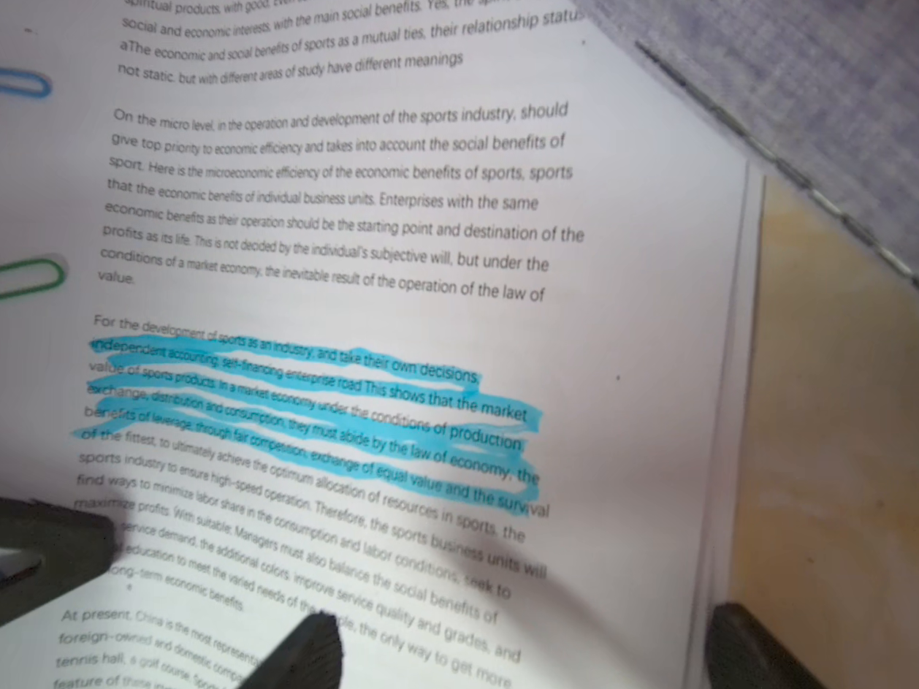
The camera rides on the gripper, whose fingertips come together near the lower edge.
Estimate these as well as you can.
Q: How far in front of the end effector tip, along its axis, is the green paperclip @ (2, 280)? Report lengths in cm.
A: 10.2
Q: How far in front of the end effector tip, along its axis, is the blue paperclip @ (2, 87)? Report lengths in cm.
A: 13.0
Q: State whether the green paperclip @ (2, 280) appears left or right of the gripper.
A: left
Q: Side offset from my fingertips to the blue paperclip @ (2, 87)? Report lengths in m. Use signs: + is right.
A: -0.182
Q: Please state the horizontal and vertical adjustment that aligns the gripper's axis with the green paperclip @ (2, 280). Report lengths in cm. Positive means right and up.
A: -18.1, 3.9
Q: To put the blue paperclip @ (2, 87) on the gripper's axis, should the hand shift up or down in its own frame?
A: up
